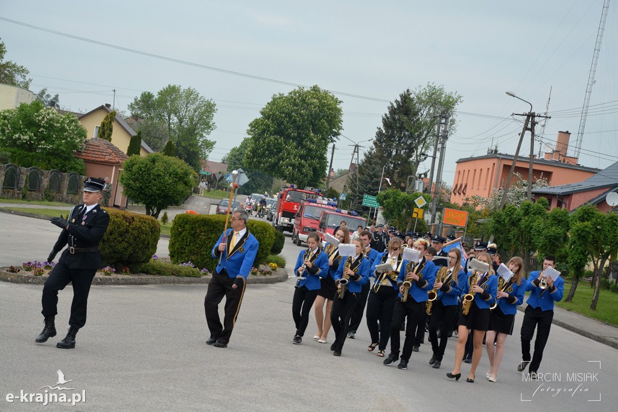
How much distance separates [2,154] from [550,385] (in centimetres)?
3816

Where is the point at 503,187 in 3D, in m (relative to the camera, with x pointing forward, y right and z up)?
(68.25, 18.44, 1.72)

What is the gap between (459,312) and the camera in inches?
462

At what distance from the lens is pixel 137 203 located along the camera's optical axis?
31.9m

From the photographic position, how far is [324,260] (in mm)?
11062

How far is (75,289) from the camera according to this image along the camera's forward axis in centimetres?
813

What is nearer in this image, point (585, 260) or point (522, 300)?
point (522, 300)

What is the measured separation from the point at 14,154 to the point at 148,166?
16879 millimetres

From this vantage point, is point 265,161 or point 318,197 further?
point 265,161

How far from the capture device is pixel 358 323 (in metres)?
12.8

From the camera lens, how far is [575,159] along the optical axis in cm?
7350

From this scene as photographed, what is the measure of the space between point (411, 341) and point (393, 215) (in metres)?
47.2

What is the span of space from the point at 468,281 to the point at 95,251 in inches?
206

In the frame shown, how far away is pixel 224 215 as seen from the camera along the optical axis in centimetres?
1869

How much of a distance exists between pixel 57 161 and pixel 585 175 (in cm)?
4937

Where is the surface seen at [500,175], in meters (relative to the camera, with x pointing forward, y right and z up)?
(68.56, 18.24, 2.87)

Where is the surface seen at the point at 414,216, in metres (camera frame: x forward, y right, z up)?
(37.59, 5.50, -0.57)

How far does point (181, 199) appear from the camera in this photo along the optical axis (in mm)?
31172

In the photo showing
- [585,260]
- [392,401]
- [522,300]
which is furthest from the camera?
[585,260]

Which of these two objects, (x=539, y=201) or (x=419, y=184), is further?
(x=419, y=184)

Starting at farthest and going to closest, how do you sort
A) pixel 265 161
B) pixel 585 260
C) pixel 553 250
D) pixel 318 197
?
pixel 265 161 > pixel 318 197 > pixel 553 250 > pixel 585 260

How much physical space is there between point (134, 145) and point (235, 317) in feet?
183

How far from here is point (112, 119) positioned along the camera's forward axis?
6562 centimetres
